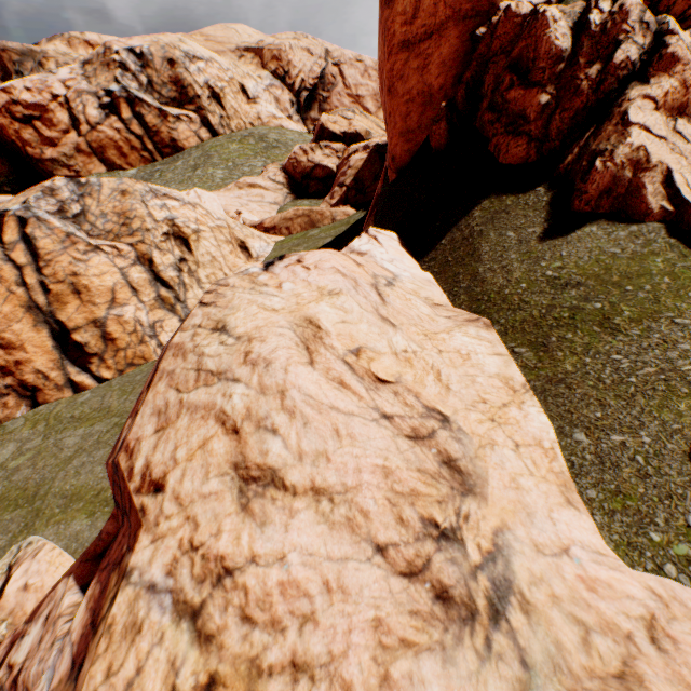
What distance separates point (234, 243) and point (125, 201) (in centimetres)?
561

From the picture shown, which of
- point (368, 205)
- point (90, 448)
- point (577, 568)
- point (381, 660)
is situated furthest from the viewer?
point (368, 205)

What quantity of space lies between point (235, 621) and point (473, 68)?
914 cm

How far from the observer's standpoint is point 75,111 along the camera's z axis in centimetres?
4428

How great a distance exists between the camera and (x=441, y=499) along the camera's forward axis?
2701mm

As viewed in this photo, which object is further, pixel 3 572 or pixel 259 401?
pixel 3 572

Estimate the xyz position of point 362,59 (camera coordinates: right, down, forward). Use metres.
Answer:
(3.42, -58.38, 70.62)

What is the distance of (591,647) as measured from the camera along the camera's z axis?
2088 mm

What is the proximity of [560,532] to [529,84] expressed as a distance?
6.51 m

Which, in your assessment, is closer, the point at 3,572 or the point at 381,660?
the point at 381,660

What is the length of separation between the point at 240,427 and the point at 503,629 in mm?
2176

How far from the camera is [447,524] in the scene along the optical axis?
2600 millimetres

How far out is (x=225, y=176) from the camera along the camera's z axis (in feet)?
123

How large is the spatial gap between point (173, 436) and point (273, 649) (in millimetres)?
1626

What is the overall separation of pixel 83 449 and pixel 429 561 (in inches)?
488

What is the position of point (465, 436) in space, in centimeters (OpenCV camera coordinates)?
(106, 81, 305)

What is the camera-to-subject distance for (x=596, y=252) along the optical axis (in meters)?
4.42

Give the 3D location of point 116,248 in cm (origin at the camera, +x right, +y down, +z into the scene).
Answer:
(-992, -418, 1494)

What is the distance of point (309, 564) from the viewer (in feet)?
7.65

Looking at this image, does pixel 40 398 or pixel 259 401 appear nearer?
pixel 259 401

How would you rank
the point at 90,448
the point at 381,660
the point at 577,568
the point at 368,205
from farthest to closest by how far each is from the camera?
the point at 368,205, the point at 90,448, the point at 577,568, the point at 381,660

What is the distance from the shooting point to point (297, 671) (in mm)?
2025

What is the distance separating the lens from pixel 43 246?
45.5ft
